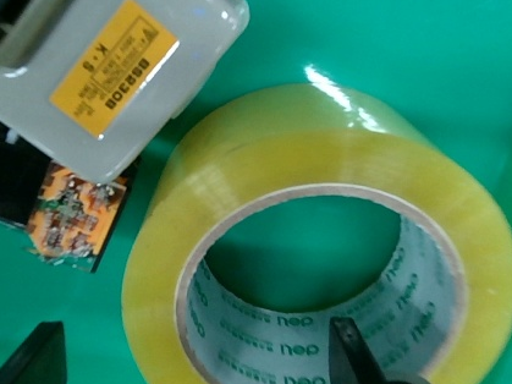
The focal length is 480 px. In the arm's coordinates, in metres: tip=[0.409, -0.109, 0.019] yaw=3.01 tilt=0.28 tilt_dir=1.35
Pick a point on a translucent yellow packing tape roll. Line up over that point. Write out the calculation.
Translucent yellow packing tape roll: pixel (240, 367)
Going straight down, the gripper lands at: (198, 331)
Gap right in the image ≈ 0.015 m
Gap up in the image ≈ -0.007 m
Image right, in the arm's axes = (cos(yaw), sin(yaw)) = (cos(3.01), sin(3.01)) = (-0.991, 0.131)
Image up, in the arm's axes = (-sin(yaw), cos(yaw)) = (-0.131, -0.991)
Move = gap right × image right + gap up × image up = 0.015 × (-0.991, 0.131) + (-0.007) × (-0.131, -0.991) = (-0.014, 0.009) m
New position = tip + move = (0.409, -0.109) + (-0.014, 0.009) = (0.395, -0.100) m
Length of the move = √((-0.014)² + 0.009²) = 0.017 m
Already lined up (within 0.02 m)? 0.017 < 0.02, so yes
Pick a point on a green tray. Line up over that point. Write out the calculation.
Green tray: pixel (460, 6)
Going straight down, the gripper lands at: (198, 331)
Gap right in the image ≈ 0.085 m
Gap up in the image ≈ 0.105 m
Image right, in the arm's axes = (cos(yaw), sin(yaw)) = (cos(3.01), sin(3.01)) = (-0.991, 0.131)
Image up, in the arm's axes = (-sin(yaw), cos(yaw)) = (-0.131, -0.991)
Move = gap right × image right + gap up × image up = 0.085 × (-0.991, 0.131) + 0.105 × (-0.131, -0.991) = (-0.098, -0.093) m
New position = tip + move = (0.409, -0.109) + (-0.098, -0.093) = (0.311, -0.202) m
Length of the move = √((-0.098)² + (-0.093)²) = 0.135 m
Already lined up (within 0.02 m)? 0.135 ≥ 0.02, so no
